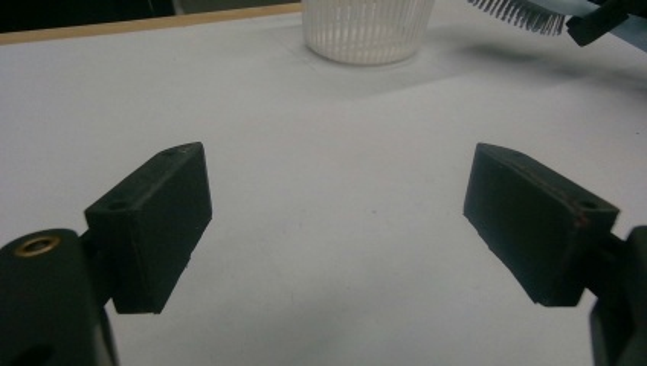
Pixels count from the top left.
Tell me the distance from the viewpoint to the basket located at (x=366, y=29). Answer in centimeters. A rough figure will do.

29 cm.

Need the farther of the spot at pixel (x=130, y=183) and the spot at pixel (x=571, y=122) from the camera.

The spot at pixel (x=571, y=122).

Along the viewing direction, how far away is the spot at pixel (x=52, y=43)? Answer in centimeters. A rough figure will do.

31 cm.

